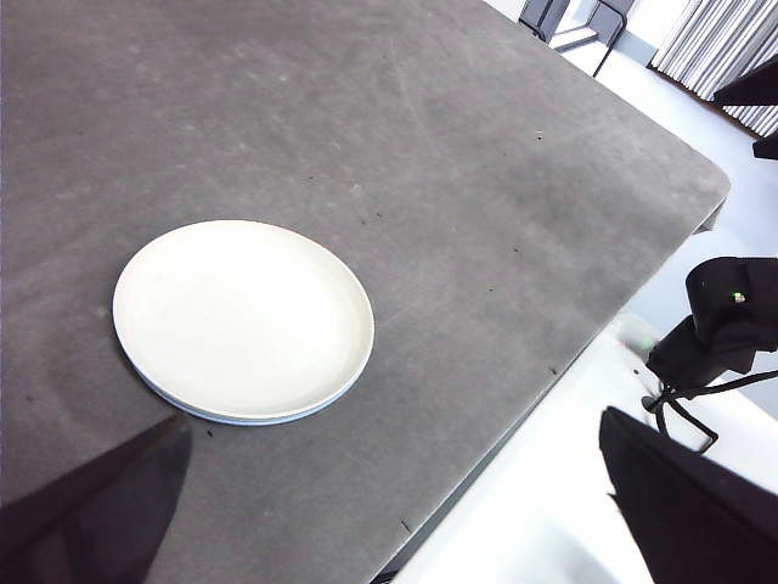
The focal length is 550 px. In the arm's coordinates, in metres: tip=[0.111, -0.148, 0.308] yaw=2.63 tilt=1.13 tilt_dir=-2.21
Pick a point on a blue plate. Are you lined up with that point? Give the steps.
Blue plate: pixel (261, 419)
Spot straight below the gripper: below the image
Offset right in the image ≈ -0.038 m
Offset up in the image ≈ 0.151 m
Image right, in the arm's axes = (cos(yaw), sin(yaw)) = (cos(2.63), sin(2.63)) = (-0.872, 0.490)
Image up, in the arm's axes = (-sin(yaw), cos(yaw)) = (-0.490, -0.872)
Move = offset right * image right + offset up * image up = -0.038 * (-0.872, 0.490) + 0.151 * (-0.490, -0.872) = (-0.041, -0.150) m
Target = tip + move = (0.111, -0.148) + (-0.041, -0.150) = (0.070, -0.298) m
Length of the move = sqrt((-0.041)^2 + (-0.150)^2) = 0.156 m
Lined up (within 0.02 m)? 0.156 >= 0.02, so no
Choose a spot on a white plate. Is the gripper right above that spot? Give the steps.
White plate: pixel (242, 319)
Spot straight below the gripper: below the image
Offset right in the image ≈ -0.069 m
Offset up in the image ≈ 0.247 m
Image right, in the arm's axes = (cos(yaw), sin(yaw)) = (cos(2.63), sin(2.63)) = (-0.872, 0.490)
Image up, in the arm's axes = (-sin(yaw), cos(yaw)) = (-0.490, -0.872)
Move = offset right * image right + offset up * image up = -0.069 * (-0.872, 0.490) + 0.247 * (-0.490, -0.872) = (-0.061, -0.249) m
Target = tip + move = (0.111, -0.148) + (-0.061, -0.249) = (0.050, -0.397) m
Length of the move = sqrt((-0.061)^2 + (-0.249)^2) = 0.256 m
Lined up (within 0.02 m)? 0.256 >= 0.02, so no
